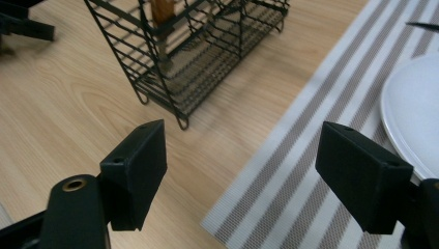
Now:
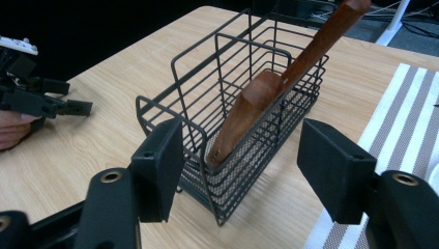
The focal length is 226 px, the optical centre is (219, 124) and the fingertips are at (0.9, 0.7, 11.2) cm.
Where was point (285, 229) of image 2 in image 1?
[246, 131]
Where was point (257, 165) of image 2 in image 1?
[215, 74]
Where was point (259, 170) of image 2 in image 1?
[217, 78]
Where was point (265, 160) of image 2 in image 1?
[225, 69]
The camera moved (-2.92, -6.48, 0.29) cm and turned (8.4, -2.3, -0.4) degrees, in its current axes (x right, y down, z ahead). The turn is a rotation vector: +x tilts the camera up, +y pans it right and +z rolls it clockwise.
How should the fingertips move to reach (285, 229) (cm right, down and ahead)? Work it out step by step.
Match in image 1: (246, 131)
Lens distortion: small
Corrected for the turn = (246, 131) rotated by (-8.4, 2.3, 0.4) degrees = (256, 165)
Disparity in y = 165 - 229 = -64 px
Pixels from centre = 165 - 124 = 41 px
Depth = (focal length * move down - pixels from centre * move ahead) / disparity = (226 * (-6.48) - 41 * 0.29) / (-64) = (-1464.48 - 11.89) / (-64) = -1476.37 / (-64) = 23.1 cm
Right of the camera = (x - centre x) * depth / focal length = (285 - 219) * 23.1 / 226 = 6.7 cm
Down from the camera = (y - centre y) * depth / focal length = (229 - 124) * 23.1 / 226 = 10.7 cm
Offset = (right, down, depth) - fingertips = (6.7, 10.7, 23.1) - (0.9, 0.7, 11.2) = (5.8, 10.0, 11.9) cm
Would the fingertips close on that exact spot? no
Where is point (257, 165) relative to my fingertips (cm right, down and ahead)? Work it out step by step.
Match in image 1: (215, 74)
Lens distortion: small
Corrected for the turn = (215, 74) rotated by (-8.4, 2.3, 0.4) degrees = (224, 108)
Disparity in y = 108 - 165 = -57 px
Pixels from centre = 108 - 124 = -16 px
Depth = (focal length * move down - pixels from centre * move ahead) / disparity = (226 * (-6.48) - (-16) * 0.29) / (-57) = (-1464.48 - (-4.64)) / (-57) = -1459.84 / (-57) = 25.6 cm
Right of the camera = (x - centre x) * depth / focal length = (257 - 219) * 25.6 / 226 = 4.3 cm
Down from the camera = (y - centre y) * depth / focal length = (165 - 124) * 25.6 / 226 = 4.6 cm
Offset = (right, down, depth) - fingertips = (4.3, 4.6, 25.6) - (0.9, 0.7, 11.2) = (3.4, 3.9, 14.4) cm
Would the fingertips close on that exact spot? no
